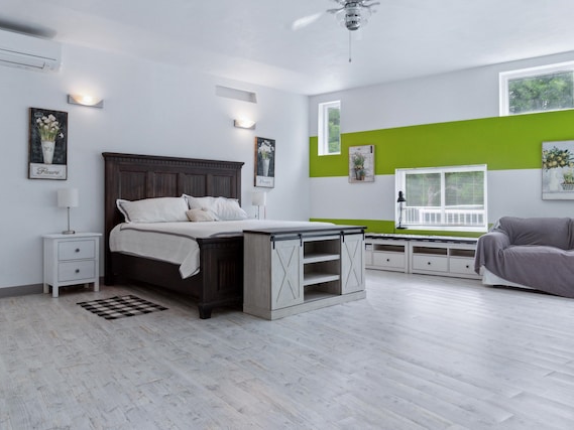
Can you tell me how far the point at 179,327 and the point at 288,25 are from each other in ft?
10.8

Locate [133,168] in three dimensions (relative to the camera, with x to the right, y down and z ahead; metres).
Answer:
(-1.99, -0.60, 5.77)

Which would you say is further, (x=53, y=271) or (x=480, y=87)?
(x=480, y=87)

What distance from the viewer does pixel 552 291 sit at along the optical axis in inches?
195

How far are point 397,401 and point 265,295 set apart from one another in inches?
72.0

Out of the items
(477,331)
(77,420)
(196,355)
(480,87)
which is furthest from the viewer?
(480,87)

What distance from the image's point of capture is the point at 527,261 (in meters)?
5.15

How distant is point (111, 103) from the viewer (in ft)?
18.7

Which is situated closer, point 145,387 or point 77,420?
point 77,420

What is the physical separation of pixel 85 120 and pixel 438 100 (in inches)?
195

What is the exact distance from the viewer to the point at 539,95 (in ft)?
19.5

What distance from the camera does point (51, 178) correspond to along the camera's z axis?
17.0 ft

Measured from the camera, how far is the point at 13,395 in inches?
94.7

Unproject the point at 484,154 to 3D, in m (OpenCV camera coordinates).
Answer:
(2.78, -0.85, 6.30)

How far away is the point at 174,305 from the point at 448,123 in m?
4.71

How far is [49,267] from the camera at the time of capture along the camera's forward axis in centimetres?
500

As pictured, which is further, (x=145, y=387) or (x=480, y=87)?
(x=480, y=87)

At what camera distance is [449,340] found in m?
3.38

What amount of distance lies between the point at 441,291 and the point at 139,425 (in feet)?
13.2

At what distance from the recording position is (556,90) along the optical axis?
19.1ft

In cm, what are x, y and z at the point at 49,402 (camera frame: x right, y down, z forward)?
(-124, 98, 232)

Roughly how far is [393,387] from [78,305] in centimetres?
338

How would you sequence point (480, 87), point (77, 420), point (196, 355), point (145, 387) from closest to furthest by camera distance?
point (77, 420) < point (145, 387) < point (196, 355) < point (480, 87)
